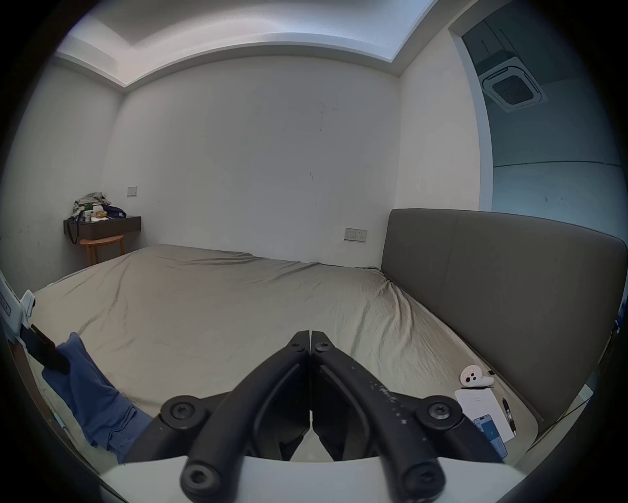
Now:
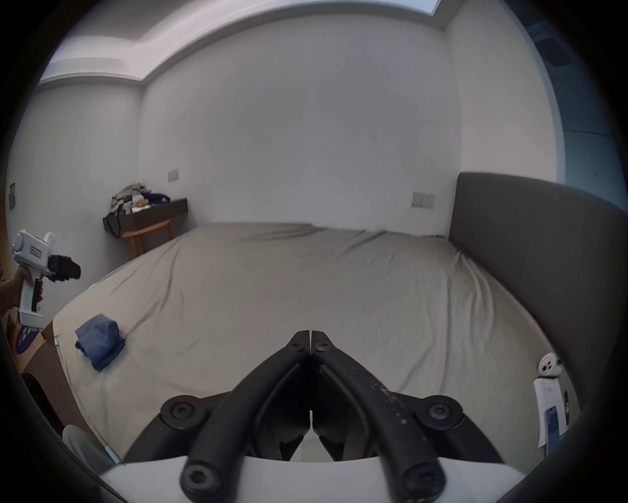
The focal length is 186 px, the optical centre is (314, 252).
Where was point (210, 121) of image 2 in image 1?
[172, 144]
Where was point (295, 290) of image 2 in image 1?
[221, 308]
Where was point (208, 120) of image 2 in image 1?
[171, 143]
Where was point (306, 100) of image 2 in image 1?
[258, 137]
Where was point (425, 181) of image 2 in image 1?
[357, 217]
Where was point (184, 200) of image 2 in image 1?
[139, 218]
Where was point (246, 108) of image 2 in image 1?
[205, 138]
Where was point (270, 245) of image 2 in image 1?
[209, 269]
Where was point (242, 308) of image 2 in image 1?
[175, 318]
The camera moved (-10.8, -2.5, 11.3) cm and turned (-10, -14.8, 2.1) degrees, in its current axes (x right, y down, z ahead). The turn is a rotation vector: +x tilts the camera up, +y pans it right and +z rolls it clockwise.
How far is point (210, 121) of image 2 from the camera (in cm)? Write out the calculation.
Match in image 1: (172, 144)
Lens distortion: too large to triangulate
Depth ≈ 115.4 cm
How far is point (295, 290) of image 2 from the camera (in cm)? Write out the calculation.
Match in image 1: (221, 308)
Lens distortion: too large to triangulate
Depth ≈ 61.7 cm
